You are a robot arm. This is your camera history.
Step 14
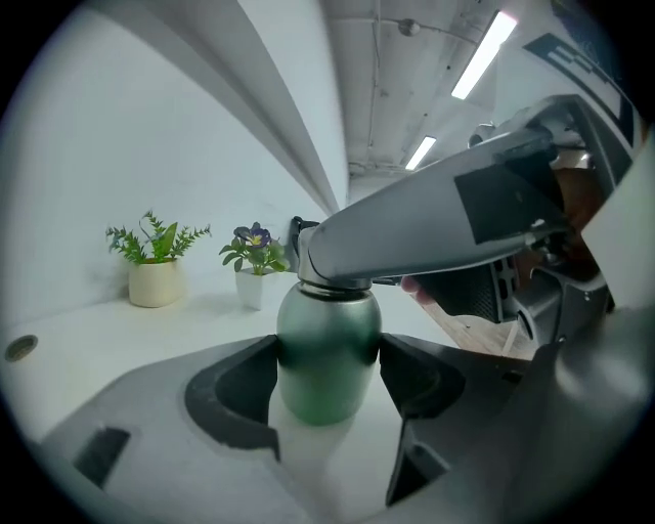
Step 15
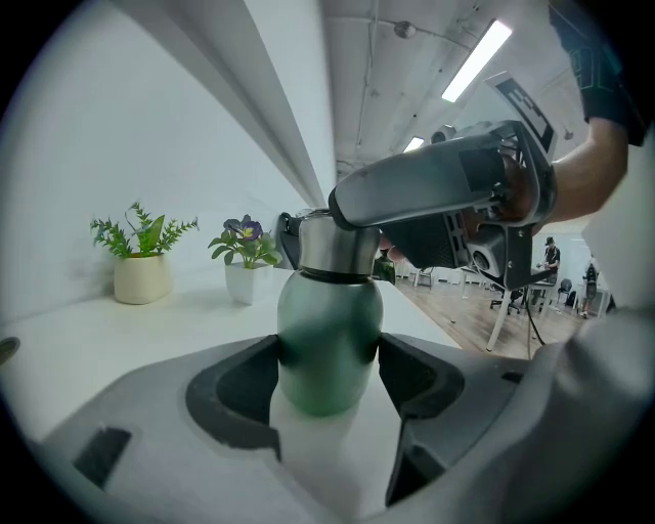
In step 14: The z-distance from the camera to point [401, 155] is 3.241 m.
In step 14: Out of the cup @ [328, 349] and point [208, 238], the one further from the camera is point [208, 238].
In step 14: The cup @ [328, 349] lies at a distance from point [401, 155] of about 4.584 m.
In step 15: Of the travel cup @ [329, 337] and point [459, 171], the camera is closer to point [459, 171].
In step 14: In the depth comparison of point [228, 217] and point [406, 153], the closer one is point [228, 217].
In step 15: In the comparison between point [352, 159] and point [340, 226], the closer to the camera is point [340, 226].
